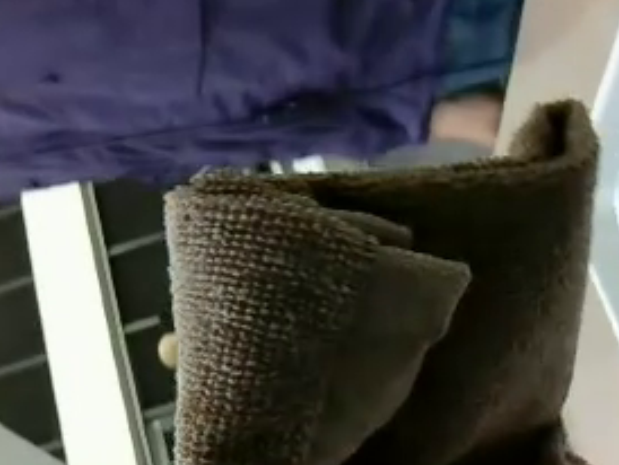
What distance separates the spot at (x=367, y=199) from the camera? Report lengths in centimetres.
Roughly 13 cm.
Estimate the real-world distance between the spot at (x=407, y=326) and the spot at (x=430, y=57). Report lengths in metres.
0.61 m or so.
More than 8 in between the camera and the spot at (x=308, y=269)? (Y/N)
N
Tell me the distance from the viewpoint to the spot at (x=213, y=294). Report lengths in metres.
The camera is 0.11 m from the spot at (x=213, y=294).
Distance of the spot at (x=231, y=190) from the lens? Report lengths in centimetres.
12 cm.
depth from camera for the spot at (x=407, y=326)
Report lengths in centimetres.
Roughly 12 cm.
